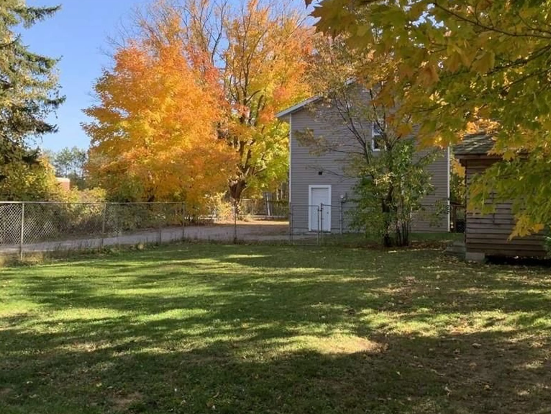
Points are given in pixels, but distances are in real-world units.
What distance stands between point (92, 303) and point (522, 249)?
956 cm

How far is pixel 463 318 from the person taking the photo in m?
6.24

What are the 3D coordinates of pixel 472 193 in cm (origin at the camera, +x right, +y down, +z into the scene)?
(151, -11, 359)

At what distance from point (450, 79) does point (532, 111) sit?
577 mm

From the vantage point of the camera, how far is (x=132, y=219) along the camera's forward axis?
1714 centimetres

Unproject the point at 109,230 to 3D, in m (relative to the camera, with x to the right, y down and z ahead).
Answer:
(-5.25, 0.72, 15.74)

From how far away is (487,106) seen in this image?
3234 mm

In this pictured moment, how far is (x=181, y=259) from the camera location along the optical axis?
1281cm

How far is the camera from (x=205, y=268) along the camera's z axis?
11.0m

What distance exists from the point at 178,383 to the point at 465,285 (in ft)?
20.2

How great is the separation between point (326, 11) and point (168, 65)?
21.5 m

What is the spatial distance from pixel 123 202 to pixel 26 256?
6.90m

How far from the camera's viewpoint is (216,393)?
3865mm

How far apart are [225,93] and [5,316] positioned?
27.3 m

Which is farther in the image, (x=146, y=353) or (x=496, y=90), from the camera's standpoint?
(x=146, y=353)

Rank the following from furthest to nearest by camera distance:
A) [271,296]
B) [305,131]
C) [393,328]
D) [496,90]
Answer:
1. [305,131]
2. [271,296]
3. [393,328]
4. [496,90]

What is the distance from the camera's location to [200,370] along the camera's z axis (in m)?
4.33

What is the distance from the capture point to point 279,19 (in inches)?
1233

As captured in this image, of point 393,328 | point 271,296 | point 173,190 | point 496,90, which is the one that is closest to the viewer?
point 496,90

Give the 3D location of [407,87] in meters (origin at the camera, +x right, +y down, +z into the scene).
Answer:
(0.87, -0.79, 3.09)

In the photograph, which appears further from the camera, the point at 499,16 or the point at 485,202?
the point at 485,202

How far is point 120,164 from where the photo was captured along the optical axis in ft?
73.4

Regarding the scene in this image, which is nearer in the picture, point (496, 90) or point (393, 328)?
point (496, 90)
